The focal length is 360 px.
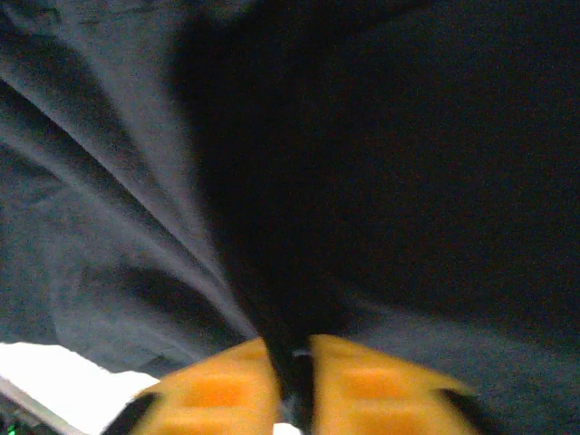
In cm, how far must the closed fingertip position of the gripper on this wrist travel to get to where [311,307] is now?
3.1

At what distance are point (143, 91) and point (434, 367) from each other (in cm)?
13.7

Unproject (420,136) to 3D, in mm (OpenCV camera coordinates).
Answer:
(34, -21, 93)

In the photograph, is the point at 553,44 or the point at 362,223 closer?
the point at 553,44

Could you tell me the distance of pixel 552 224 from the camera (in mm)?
85

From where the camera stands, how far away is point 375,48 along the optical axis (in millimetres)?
90

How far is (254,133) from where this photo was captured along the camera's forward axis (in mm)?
113

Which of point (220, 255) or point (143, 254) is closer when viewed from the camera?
point (220, 255)

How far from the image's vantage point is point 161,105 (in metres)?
0.120

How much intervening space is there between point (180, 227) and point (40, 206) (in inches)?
4.31

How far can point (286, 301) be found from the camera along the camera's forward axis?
127 mm

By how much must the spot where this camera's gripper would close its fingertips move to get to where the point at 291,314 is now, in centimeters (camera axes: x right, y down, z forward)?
(-0.2, -0.1, 3.3)

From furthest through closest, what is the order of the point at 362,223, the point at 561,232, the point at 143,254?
1. the point at 143,254
2. the point at 362,223
3. the point at 561,232

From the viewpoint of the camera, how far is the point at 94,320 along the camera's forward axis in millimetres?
186

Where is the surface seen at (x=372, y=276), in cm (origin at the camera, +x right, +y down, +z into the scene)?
(2.5, 1.9, 11.1)

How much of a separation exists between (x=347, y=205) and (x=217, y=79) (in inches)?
2.23

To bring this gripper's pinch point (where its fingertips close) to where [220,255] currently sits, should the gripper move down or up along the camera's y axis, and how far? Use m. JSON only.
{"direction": "up", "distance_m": 0.022}

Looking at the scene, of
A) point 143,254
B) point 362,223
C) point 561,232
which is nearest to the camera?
point 561,232

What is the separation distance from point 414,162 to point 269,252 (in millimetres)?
58

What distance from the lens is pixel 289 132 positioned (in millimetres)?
108

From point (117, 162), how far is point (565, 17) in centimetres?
14.4

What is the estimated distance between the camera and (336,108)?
3.90 inches

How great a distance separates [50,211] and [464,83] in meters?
0.204

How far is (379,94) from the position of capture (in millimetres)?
94

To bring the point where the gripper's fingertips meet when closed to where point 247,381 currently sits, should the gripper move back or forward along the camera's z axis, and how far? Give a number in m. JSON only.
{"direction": "back", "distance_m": 0.025}

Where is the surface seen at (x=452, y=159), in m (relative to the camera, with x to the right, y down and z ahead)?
(0.042, -0.015, 0.092)

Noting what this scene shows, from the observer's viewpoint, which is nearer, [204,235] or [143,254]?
[204,235]
